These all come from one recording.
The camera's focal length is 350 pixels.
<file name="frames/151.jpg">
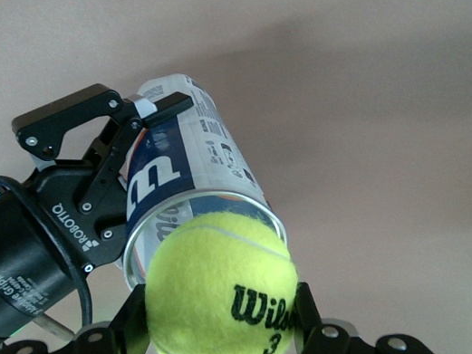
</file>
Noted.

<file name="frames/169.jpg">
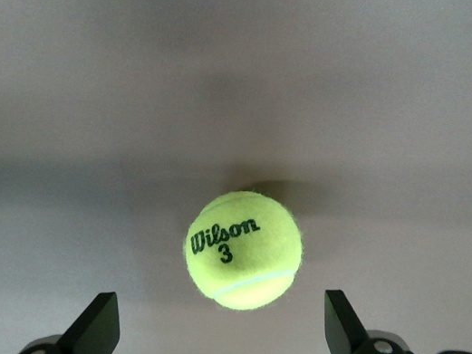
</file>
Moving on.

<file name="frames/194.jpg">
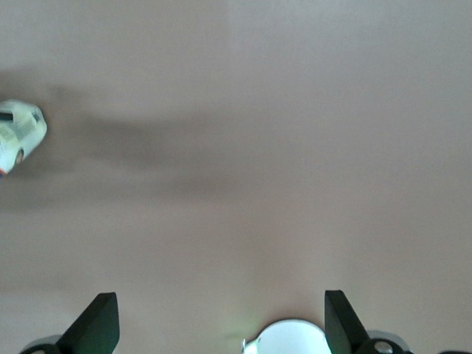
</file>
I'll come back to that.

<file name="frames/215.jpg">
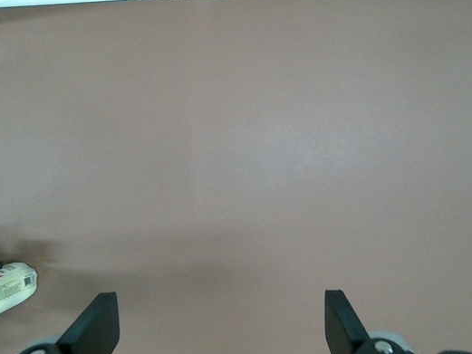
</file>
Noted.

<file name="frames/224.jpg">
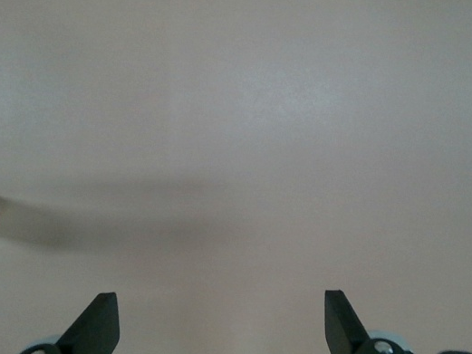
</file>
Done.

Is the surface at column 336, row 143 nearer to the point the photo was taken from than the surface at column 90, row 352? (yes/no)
No.
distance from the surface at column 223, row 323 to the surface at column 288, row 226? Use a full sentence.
Measured point to point, the surface at column 223, row 323 and the surface at column 288, row 226 are 22.6 cm apart.
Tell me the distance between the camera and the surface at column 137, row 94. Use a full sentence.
From the viewpoint of this photo, the surface at column 137, row 94 is 61.9 cm away.
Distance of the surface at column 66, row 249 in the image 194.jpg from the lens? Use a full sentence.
The camera is separated from the surface at column 66, row 249 in the image 194.jpg by 65.7 cm.
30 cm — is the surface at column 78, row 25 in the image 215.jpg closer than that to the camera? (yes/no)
No.
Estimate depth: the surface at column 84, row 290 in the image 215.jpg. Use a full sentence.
Along the camera's viewing axis, the surface at column 84, row 290 in the image 215.jpg is 67.2 cm out.
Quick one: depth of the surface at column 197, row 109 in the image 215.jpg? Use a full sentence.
The camera depth at the surface at column 197, row 109 in the image 215.jpg is 66.6 cm.
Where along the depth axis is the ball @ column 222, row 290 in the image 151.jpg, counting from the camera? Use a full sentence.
The camera is separated from the ball @ column 222, row 290 in the image 151.jpg by 12.3 cm.
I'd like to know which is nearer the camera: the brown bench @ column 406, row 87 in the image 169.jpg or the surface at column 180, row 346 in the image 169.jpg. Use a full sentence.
Between the brown bench @ column 406, row 87 in the image 169.jpg and the surface at column 180, row 346 in the image 169.jpg, the one more in the foreground is the brown bench @ column 406, row 87 in the image 169.jpg.
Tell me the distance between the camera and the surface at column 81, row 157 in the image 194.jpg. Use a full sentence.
The surface at column 81, row 157 in the image 194.jpg is at a depth of 59.3 cm.
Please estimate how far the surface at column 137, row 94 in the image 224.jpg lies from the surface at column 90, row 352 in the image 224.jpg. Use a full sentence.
In the real scene, the surface at column 137, row 94 in the image 224.jpg and the surface at column 90, row 352 in the image 224.jpg are separated by 54.9 cm, point to point.
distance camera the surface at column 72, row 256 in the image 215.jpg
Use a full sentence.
From the look of it, the surface at column 72, row 256 in the image 215.jpg is 67.4 cm from the camera.
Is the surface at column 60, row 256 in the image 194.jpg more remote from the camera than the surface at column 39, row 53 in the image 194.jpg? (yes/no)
Yes.
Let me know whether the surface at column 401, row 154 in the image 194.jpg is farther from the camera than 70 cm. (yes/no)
No.
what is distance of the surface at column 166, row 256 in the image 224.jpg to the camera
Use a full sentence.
The surface at column 166, row 256 in the image 224.jpg is at a depth of 65.9 cm.
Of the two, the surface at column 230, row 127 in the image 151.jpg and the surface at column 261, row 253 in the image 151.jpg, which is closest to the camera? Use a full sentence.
In the comparison between the surface at column 230, row 127 in the image 151.jpg and the surface at column 261, row 253 in the image 151.jpg, the closer to the camera is the surface at column 261, row 253 in the image 151.jpg.
